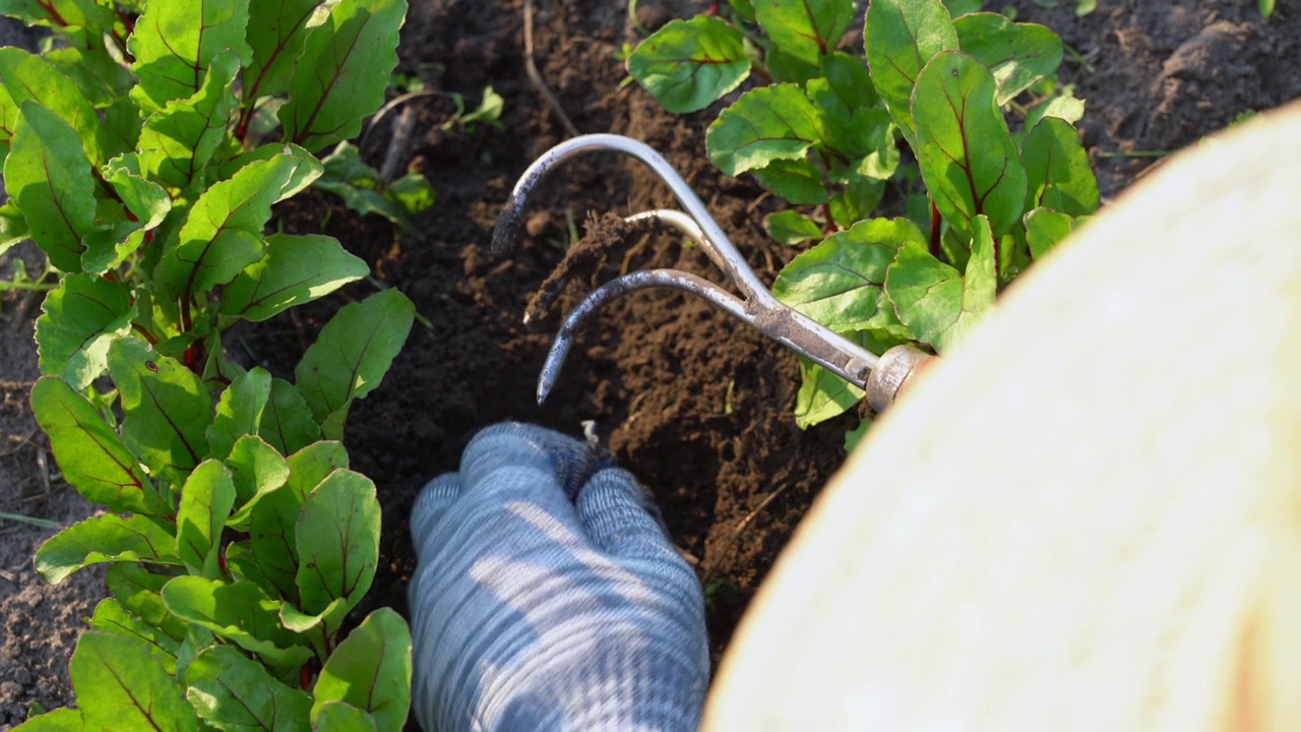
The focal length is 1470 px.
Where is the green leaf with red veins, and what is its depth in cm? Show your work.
Pixel: (967, 146)
Edge pixels: (941, 54), (995, 236)
Span in the image = √((995 - 941)² + (236 - 54)²) = 190 px
Actual span ≈ 6.7 cm
Depth = focal length · actual span / span in the image = 1470 · 6.7 / 190 = 51.8 cm
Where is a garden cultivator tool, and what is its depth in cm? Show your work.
Pixel: (726, 259)
Edge pixels: (515, 185), (906, 380)
Span in the image = √((906 - 515)² + (380 - 185)²) = 437 px
Actual span ≈ 16.1 cm
Depth = focal length · actual span / span in the image = 1470 · 16.1 / 437 = 54.2 cm
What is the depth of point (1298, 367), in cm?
28.5
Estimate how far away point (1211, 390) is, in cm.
28.7
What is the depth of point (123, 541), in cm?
52.5
